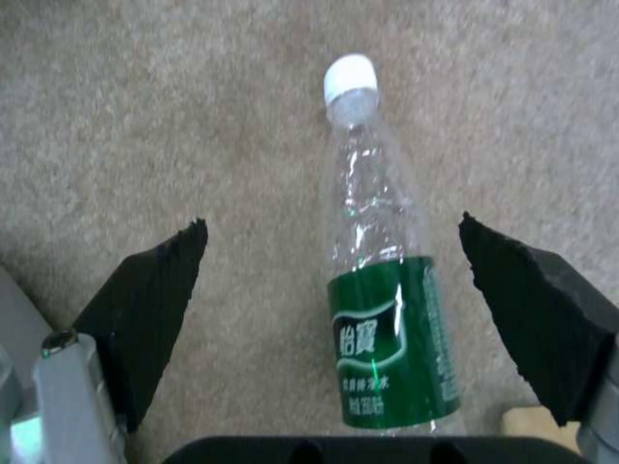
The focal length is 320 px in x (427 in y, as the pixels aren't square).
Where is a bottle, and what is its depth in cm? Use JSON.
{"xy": [396, 376], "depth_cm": 13.2}
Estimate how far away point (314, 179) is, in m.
0.204
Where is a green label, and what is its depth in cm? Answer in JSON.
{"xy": [392, 347], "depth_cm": 13.4}
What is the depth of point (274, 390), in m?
0.192
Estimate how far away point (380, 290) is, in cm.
13.8
